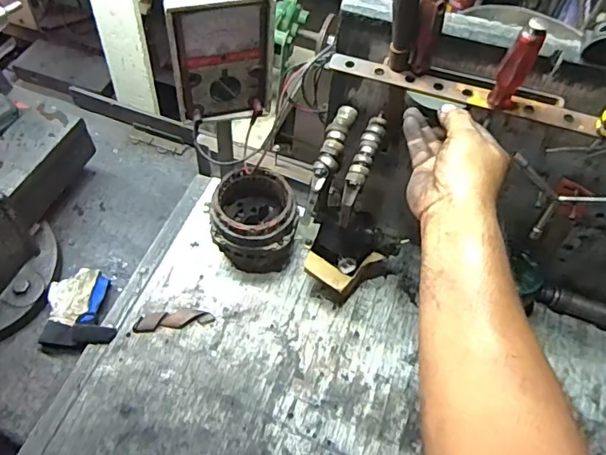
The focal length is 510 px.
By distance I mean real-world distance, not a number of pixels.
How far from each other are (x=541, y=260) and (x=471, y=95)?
31.0cm

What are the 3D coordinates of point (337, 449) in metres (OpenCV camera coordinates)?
(0.038, 0.281, 0.683)

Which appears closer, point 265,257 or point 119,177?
point 265,257

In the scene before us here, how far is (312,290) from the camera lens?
801 millimetres

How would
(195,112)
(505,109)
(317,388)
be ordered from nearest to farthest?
(505,109) < (195,112) < (317,388)

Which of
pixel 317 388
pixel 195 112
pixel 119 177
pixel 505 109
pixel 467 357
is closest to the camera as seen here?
pixel 467 357

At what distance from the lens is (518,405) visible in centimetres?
38.7

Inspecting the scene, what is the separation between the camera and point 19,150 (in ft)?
2.488

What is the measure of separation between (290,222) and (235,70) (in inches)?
9.27

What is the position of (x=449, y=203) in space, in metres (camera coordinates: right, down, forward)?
(0.127, -0.023, 0.480)

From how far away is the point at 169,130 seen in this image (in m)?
0.989

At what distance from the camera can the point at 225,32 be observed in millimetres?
575

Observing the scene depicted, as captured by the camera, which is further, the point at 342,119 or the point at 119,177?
the point at 119,177

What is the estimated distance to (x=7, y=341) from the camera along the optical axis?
73.6cm

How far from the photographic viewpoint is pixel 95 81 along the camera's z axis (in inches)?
52.94

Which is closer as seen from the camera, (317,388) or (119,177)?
(317,388)

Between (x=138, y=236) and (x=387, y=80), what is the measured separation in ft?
1.724

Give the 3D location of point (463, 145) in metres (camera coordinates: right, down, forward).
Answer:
(0.144, -0.077, 0.490)

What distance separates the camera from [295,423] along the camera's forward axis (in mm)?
695

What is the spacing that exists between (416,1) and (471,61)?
0.098m

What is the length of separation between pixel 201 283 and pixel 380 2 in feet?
1.565

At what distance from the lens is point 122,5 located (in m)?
0.934

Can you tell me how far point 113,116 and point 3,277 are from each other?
0.415 m
